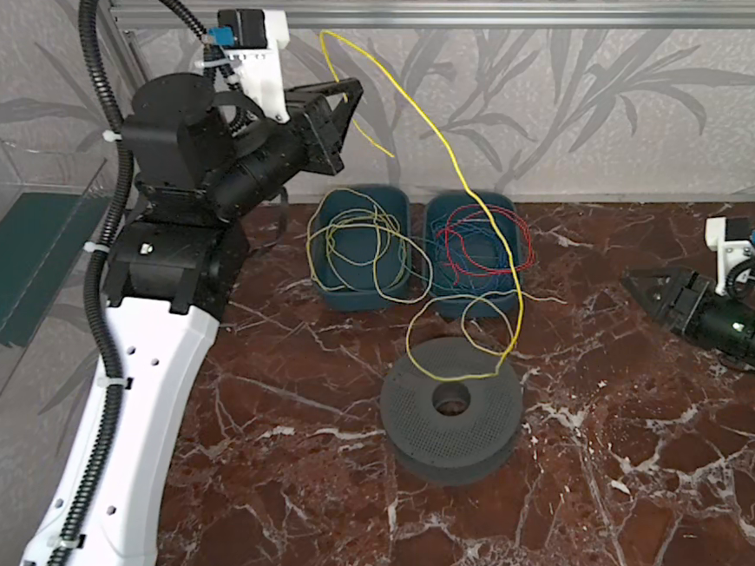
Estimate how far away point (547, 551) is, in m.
0.832
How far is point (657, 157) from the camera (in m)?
1.218
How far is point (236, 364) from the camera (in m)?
1.018
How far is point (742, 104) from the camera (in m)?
1.122
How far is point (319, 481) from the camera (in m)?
0.891
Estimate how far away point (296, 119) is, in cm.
53.4
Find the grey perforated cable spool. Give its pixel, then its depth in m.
(451, 406), 0.959 m
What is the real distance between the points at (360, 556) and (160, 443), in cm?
47.8
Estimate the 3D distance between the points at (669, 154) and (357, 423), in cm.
74.9
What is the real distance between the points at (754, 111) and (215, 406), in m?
1.033
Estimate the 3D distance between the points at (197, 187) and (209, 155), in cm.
2.5
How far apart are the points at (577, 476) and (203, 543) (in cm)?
50.7
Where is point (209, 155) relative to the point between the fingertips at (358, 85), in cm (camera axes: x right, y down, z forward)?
-8.2, 9.2, -15.3
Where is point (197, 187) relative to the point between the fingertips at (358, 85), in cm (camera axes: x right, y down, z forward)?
-8.9, 11.6, -15.7
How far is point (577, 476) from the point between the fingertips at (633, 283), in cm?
31.1
